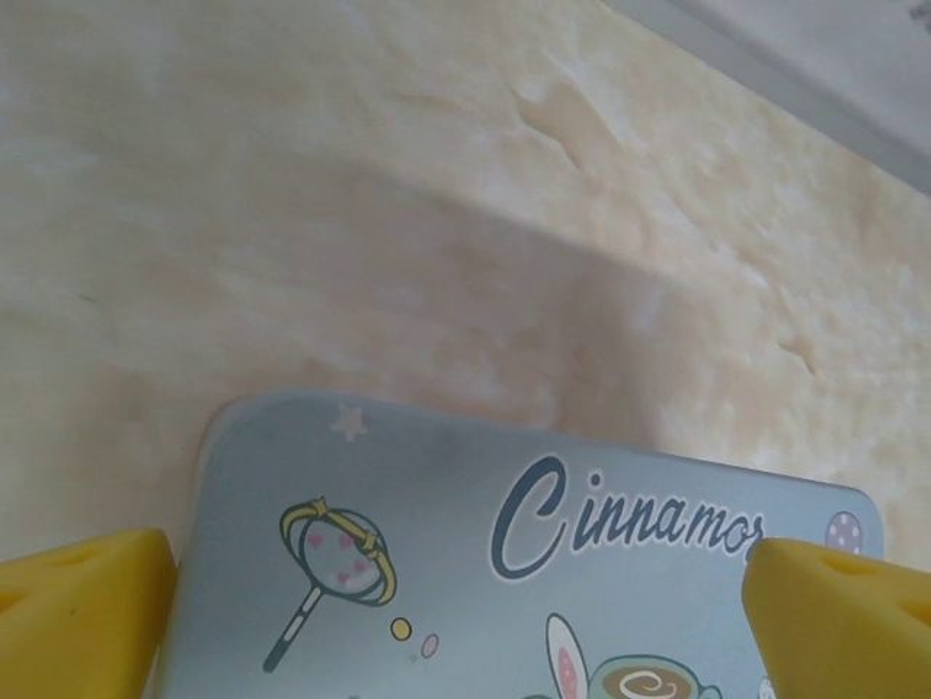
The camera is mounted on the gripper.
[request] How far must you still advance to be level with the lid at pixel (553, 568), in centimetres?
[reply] ~1.0 centimetres.
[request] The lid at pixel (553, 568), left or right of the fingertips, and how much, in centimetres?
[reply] Right by 1.7 centimetres.
